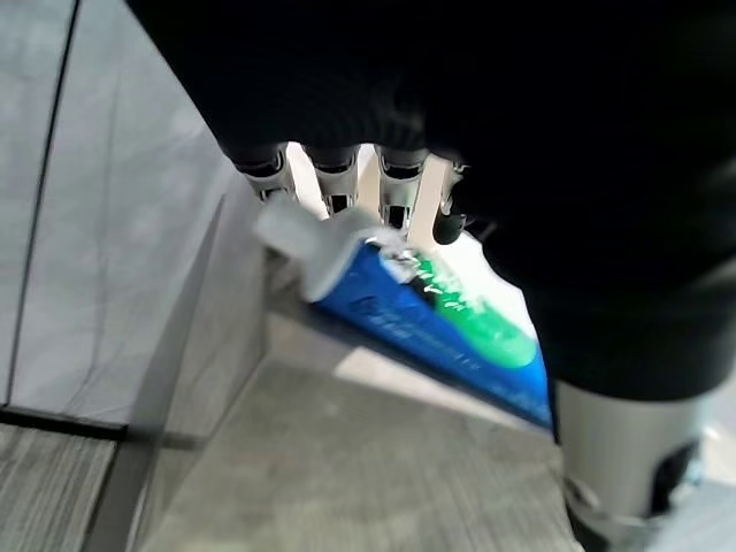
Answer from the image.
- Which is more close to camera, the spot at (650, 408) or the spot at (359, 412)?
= spot at (650, 408)
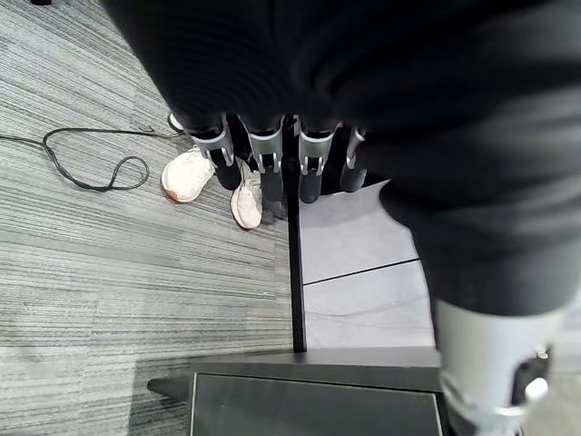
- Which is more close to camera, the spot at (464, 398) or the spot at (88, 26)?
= spot at (464, 398)
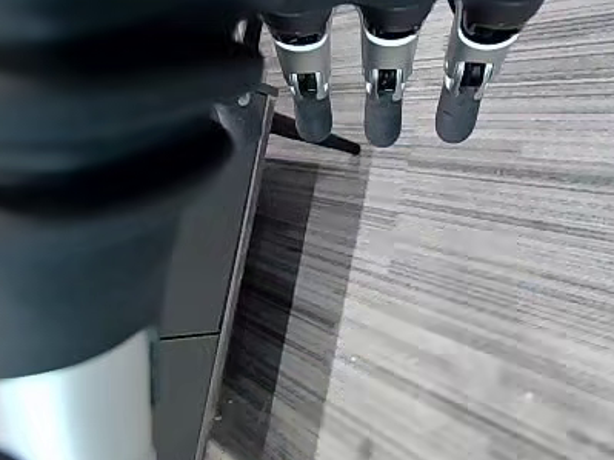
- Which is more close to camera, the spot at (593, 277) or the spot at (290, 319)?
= spot at (593, 277)
